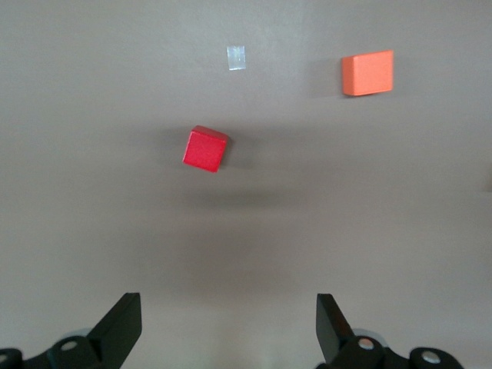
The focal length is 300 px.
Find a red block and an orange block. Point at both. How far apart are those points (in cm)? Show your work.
Red block: at (204, 153), depth ≈ 40.6 cm
Orange block: at (366, 72), depth ≈ 38.0 cm
Offset across the image ≈ 23.4 cm
Depth offset = 40.6 - 38.0 = 2.6 cm
Total distance = sqrt(offset across the image^2 + depth offset^2) = sqrt(23.4^2 + 2.6^2) = 23.5 cm
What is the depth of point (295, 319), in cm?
57.0
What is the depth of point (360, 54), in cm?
40.9
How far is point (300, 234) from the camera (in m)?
0.51
